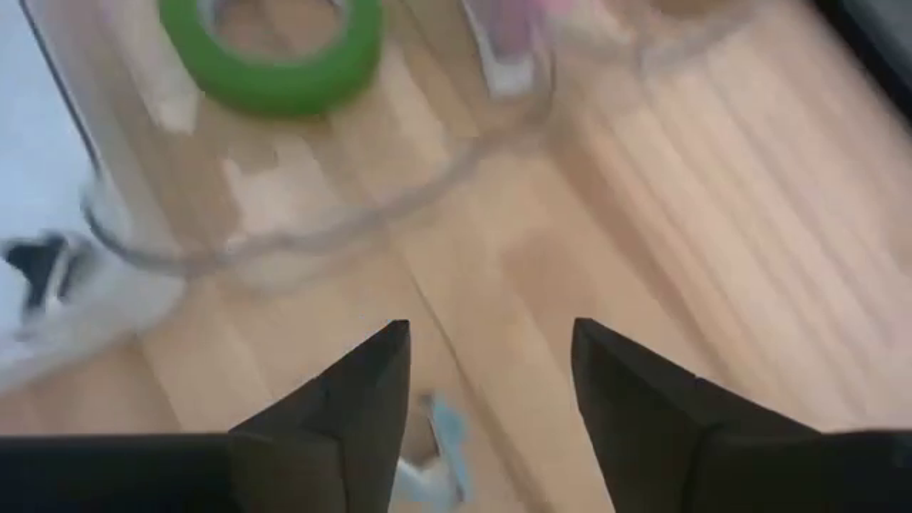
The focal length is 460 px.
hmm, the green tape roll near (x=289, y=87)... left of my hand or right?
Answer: Left
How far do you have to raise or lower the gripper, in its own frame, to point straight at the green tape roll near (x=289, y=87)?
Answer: 56mm up
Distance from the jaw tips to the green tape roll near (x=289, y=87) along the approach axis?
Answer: 169mm
